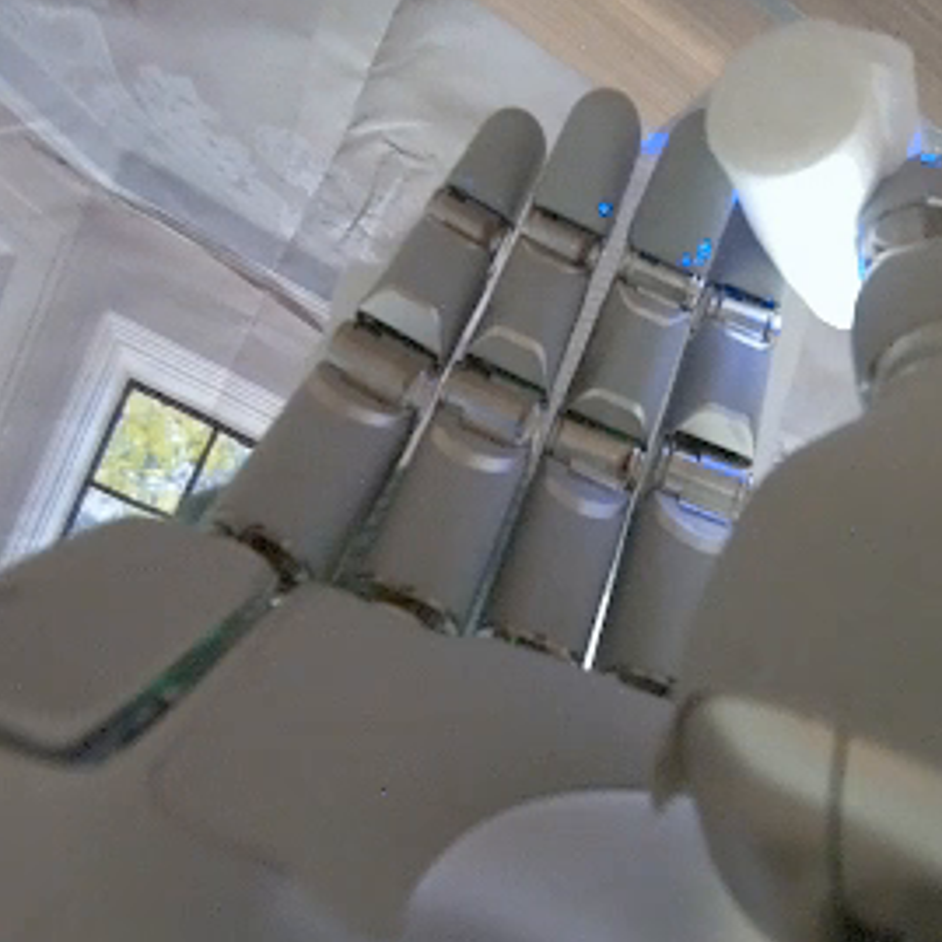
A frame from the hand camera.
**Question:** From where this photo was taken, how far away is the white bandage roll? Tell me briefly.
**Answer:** Somewhere near 10.4 centimeters.

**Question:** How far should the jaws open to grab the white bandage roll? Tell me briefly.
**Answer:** 2.4 centimeters

